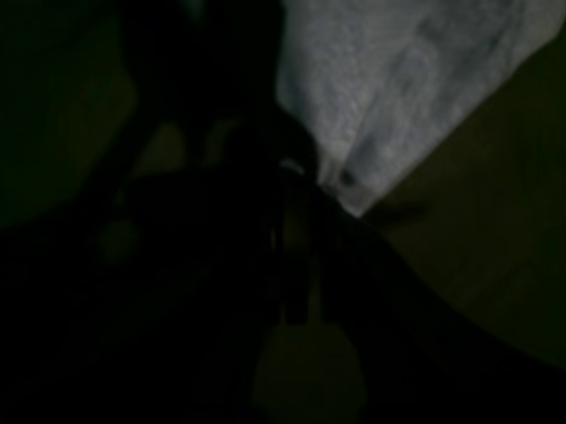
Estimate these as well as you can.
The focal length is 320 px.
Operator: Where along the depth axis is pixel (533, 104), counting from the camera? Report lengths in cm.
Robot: approx. 16.9 cm
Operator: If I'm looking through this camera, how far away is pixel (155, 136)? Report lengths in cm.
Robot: approx. 10.7 cm
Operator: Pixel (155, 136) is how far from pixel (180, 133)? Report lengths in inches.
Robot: approx. 0.3 in
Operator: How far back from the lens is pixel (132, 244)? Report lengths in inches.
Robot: approx. 4.5 in
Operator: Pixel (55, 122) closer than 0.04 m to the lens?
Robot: no
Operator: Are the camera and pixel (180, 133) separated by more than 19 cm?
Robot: no
